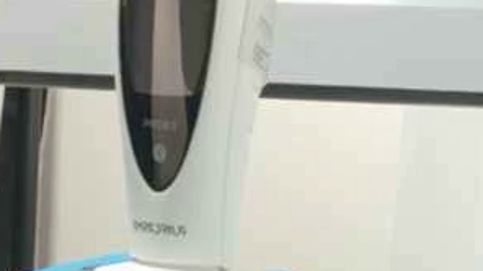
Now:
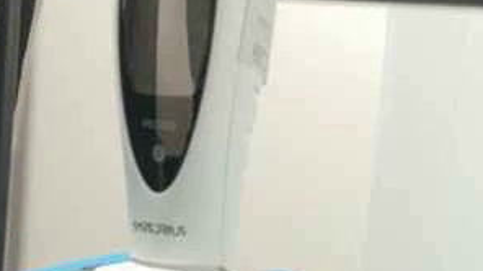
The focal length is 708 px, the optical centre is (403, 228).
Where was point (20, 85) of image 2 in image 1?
[46, 118]
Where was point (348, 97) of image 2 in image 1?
[370, 124]
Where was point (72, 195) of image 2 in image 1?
[98, 226]
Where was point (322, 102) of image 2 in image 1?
[344, 129]
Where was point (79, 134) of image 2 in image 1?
[104, 166]
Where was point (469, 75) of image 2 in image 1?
out of view
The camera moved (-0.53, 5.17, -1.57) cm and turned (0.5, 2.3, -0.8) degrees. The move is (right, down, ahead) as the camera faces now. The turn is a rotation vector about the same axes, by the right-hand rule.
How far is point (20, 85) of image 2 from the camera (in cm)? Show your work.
In image 1: (46, 118)
Lens distortion: too large to triangulate
Depth by eye ≈ 112.7 cm
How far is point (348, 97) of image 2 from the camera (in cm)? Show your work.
In image 1: (370, 124)
Lens distortion: small
Without the rotation = (370, 124) rotated by (-0.5, -2.3, 0.8) degrees = (343, 129)
Parallax in y = 129 − 97 = 32 px
Pixels from centre = 129 − 228 = -99 px
Depth = (focal length × move down − pixels from centre × move ahead) / parallax = (708 × 5.17 − (-99) × (-1.57)) / 32 = (3660.36 − 155.43) / 32 = 3504.93 / 32 = 109.5 cm
